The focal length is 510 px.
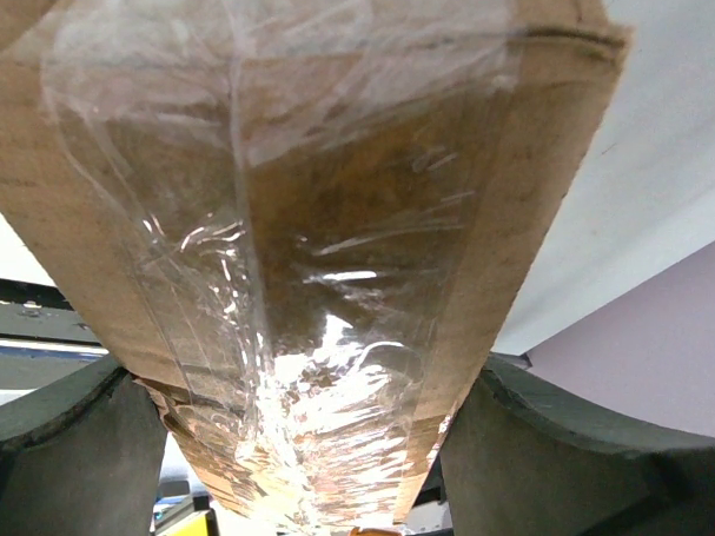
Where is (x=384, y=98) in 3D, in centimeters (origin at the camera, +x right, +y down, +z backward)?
(0.3, -1.7, -5.0)

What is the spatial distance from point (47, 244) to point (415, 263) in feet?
0.162

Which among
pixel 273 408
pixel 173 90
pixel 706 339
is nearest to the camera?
pixel 173 90

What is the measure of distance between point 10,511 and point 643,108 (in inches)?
16.25

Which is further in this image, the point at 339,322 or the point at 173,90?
the point at 339,322

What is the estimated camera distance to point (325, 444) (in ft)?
0.356

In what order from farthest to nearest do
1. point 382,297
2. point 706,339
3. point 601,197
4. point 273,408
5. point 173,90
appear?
point 706,339
point 601,197
point 273,408
point 382,297
point 173,90

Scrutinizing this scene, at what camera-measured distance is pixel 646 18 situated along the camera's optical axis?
11.60 inches

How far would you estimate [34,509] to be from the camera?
6.3 centimetres

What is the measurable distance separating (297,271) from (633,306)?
735 millimetres

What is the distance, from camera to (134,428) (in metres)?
0.101

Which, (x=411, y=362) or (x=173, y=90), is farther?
(x=411, y=362)

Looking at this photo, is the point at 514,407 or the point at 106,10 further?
the point at 514,407

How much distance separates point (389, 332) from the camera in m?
0.079

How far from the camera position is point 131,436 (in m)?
0.098

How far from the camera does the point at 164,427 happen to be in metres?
0.118

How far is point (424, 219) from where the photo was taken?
0.062 m

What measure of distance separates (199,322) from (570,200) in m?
0.417

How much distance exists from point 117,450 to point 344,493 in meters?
0.068

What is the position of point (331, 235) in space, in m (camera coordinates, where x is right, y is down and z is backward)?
(-0.003, -0.004, -0.062)

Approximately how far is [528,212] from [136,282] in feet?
0.173

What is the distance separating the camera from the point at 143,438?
0.348 feet

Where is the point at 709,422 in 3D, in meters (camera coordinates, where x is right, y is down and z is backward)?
(0.409, 0.180, -0.626)
